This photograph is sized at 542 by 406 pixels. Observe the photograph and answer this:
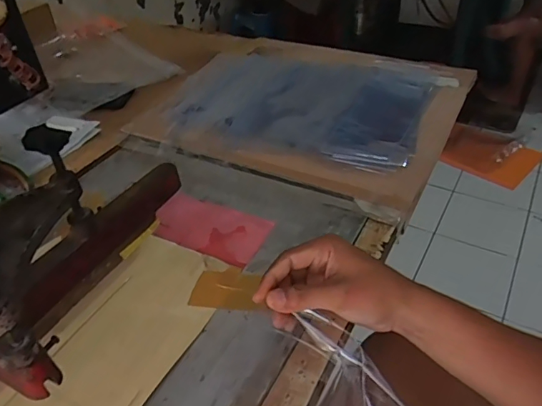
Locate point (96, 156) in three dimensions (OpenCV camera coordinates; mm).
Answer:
(-270, -72, 718)

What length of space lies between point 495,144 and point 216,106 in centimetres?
191.9

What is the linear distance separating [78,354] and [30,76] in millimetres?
347

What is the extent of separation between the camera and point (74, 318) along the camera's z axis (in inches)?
17.99

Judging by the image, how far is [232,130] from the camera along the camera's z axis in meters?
0.76

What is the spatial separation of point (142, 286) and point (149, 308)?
32 millimetres

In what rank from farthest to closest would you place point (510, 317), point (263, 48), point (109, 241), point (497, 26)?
point (497, 26)
point (510, 317)
point (263, 48)
point (109, 241)

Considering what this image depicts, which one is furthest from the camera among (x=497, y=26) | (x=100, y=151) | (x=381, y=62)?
(x=497, y=26)

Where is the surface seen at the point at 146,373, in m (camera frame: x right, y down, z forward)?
(-0.110, 0.151, 0.410)

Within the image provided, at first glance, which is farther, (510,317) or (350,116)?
(510,317)

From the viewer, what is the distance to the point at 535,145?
8.260 feet

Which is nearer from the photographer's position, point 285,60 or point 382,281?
point 382,281

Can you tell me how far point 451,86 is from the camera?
848 millimetres

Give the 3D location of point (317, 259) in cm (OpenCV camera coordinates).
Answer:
(4.2, 5.1, 42.5)

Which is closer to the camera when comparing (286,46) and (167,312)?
(167,312)

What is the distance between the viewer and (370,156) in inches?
25.36

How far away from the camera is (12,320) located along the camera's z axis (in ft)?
0.96

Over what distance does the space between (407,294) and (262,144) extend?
364 mm

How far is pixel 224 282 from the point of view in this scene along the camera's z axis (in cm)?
49.2

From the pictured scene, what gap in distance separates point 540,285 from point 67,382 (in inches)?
68.50

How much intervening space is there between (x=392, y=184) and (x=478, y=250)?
4.634 feet

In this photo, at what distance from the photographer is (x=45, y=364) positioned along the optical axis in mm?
330

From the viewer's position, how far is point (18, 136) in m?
0.75
